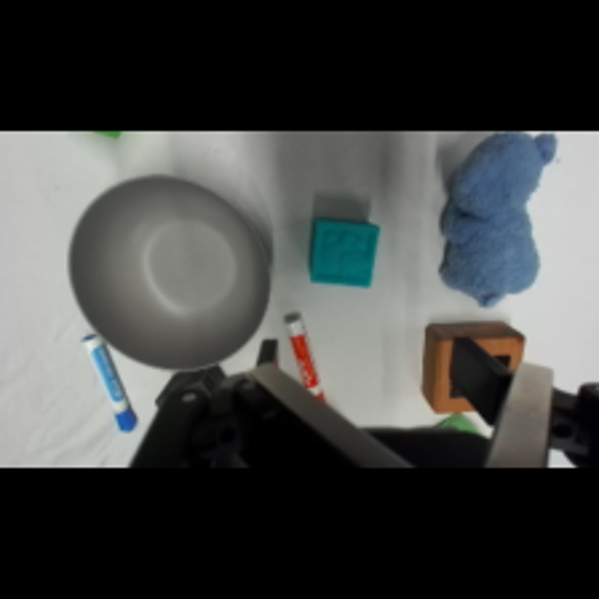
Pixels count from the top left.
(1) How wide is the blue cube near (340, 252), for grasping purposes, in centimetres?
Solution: About 5.5 centimetres, judging by the image.
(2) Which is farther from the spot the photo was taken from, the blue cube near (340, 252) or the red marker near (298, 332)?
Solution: The red marker is further away.
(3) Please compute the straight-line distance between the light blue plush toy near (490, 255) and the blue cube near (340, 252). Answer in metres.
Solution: The distance is about 0.137 metres.
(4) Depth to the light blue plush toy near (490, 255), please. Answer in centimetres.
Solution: The light blue plush toy near (490, 255) sits about 29.3 centimetres away.
